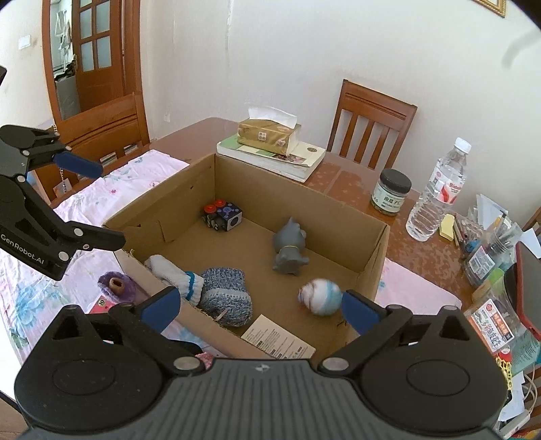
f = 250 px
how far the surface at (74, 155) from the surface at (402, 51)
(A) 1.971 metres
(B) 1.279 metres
B
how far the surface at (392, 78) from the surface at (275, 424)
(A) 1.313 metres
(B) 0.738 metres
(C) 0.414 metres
A
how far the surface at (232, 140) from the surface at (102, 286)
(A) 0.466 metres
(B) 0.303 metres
A
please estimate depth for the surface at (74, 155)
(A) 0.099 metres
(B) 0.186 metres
B
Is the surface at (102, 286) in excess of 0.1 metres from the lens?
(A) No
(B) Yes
B
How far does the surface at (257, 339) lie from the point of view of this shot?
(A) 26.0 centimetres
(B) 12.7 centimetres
A
